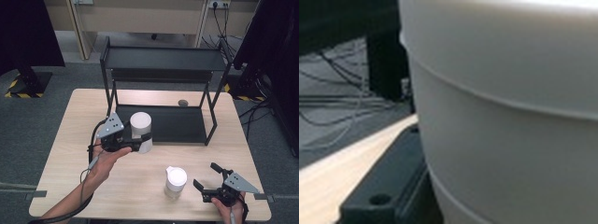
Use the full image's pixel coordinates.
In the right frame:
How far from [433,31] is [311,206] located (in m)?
0.456

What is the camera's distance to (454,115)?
0.061m

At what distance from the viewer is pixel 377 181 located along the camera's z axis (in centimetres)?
8.2

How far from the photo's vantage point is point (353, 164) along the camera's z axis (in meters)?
0.544

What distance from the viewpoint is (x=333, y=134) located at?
6.049 ft

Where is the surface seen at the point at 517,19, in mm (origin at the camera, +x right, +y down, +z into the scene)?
(7, -9, 49)

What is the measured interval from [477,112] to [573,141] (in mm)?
12

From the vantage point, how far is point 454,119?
0.061m

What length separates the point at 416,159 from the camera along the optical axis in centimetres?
8.7

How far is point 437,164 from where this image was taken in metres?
0.069

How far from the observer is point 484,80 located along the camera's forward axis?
0.177 feet

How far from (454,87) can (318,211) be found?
0.445 m

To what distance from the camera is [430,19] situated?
57 millimetres

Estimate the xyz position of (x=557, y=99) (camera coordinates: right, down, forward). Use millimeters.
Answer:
(11, -1, 50)

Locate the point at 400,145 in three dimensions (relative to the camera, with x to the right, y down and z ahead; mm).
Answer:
(-8, 6, 93)
